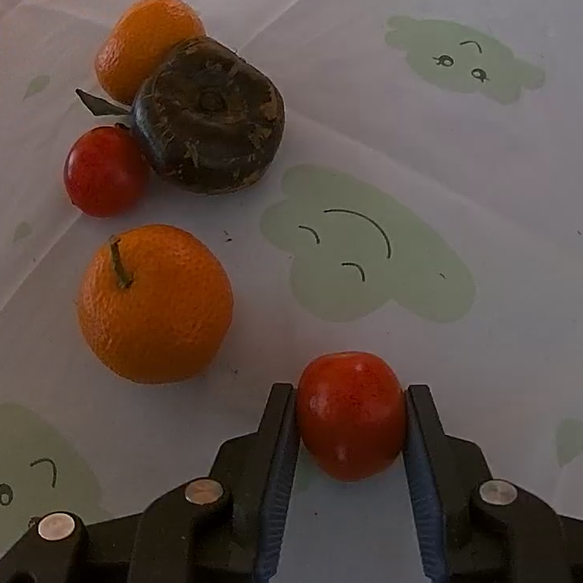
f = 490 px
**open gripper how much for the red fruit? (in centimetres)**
It measures about 2.5 cm.

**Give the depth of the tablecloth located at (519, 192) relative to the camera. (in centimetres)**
15.4 cm from the camera.

